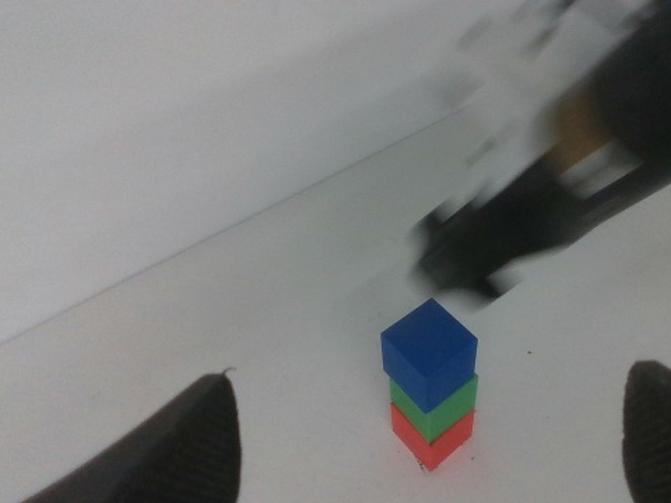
The vertical component of the green cube @ 431,424's offset from the gripper axis, in the wrist image, is 221 mm down.
The camera's distance to the green cube @ 431,424 comes out to 479 mm.
From the fingertips, the distance to the blue cube @ 428,341 comes to 328 mm.
